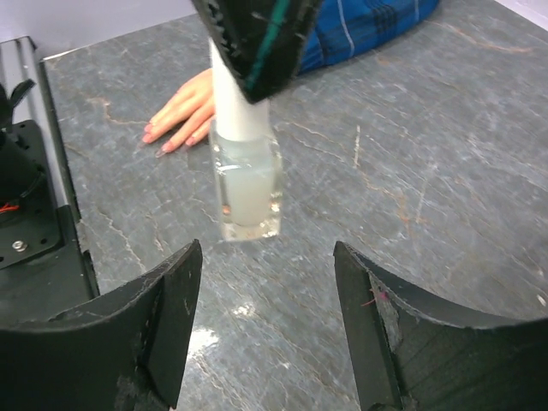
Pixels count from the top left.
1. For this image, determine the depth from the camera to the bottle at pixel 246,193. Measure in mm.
105 mm
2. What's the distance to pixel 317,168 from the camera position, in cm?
37.9 cm
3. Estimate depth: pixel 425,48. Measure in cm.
49.1 cm
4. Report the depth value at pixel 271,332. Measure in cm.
28.7 cm
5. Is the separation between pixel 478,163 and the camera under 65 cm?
Yes
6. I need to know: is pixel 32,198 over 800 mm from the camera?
No
